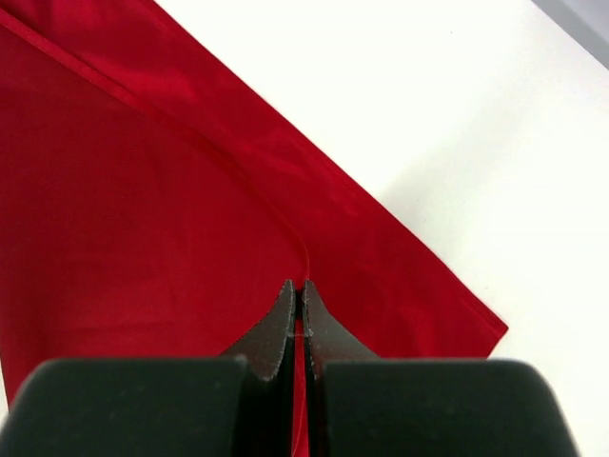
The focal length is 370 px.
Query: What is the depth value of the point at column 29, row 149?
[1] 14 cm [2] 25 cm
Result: [2] 25 cm
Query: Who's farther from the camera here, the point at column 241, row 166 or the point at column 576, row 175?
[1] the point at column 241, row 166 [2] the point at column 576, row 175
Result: [2] the point at column 576, row 175
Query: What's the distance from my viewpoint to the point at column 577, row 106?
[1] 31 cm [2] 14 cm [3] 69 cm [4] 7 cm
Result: [1] 31 cm
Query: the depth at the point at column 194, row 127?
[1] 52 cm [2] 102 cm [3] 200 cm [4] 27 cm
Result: [4] 27 cm
